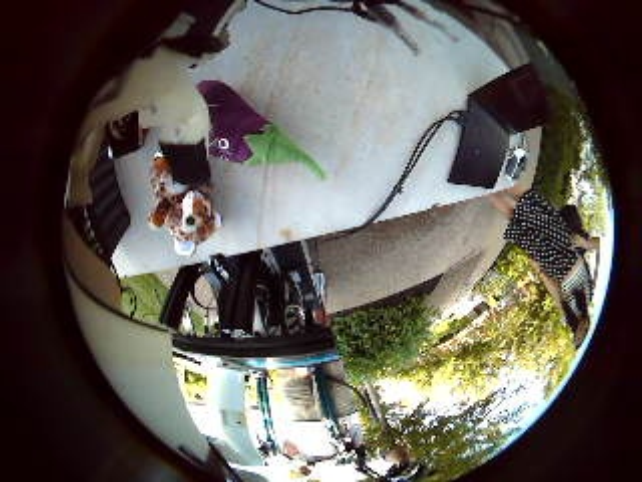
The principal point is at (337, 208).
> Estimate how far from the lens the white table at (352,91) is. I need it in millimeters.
194
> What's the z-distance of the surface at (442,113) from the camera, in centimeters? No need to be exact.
24
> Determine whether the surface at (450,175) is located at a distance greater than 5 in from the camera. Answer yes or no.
Yes
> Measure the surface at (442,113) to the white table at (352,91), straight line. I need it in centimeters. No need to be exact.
21
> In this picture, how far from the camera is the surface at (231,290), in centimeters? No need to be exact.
26
